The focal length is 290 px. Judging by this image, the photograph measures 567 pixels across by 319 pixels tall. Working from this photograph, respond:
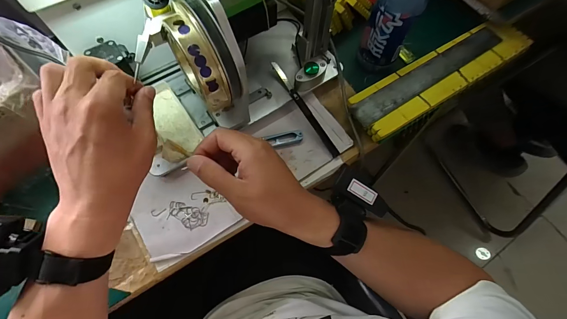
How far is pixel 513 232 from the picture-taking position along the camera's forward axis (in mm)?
913

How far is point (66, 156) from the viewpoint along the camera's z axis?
0.259m

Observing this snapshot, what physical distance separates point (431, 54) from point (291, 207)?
37.6cm

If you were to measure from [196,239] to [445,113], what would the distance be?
0.954 m

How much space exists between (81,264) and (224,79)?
8.34 inches

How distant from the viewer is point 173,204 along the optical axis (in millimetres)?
410

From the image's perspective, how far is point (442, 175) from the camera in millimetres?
1068

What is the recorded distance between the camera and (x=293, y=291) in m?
0.480

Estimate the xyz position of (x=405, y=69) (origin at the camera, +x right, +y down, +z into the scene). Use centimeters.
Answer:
(19.6, -14.5, 47.2)

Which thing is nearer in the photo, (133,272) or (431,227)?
(133,272)

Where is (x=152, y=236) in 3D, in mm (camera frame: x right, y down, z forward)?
(-174, 103, 390)

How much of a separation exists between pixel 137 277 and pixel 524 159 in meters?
1.128

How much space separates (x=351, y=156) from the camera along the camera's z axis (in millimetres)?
450

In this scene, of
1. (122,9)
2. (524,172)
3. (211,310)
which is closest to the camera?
(122,9)

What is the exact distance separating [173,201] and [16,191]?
20.8cm

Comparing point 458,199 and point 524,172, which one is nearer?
point 524,172

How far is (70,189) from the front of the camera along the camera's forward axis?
261 mm

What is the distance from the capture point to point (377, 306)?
0.445 meters

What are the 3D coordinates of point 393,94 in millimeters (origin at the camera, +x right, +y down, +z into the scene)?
(168, -99, 449)

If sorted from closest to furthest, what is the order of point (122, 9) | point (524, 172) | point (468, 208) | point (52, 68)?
1. point (52, 68)
2. point (122, 9)
3. point (524, 172)
4. point (468, 208)

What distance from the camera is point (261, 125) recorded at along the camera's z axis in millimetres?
466

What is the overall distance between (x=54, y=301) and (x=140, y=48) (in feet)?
0.816

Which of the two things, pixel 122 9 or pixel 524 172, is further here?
pixel 524 172
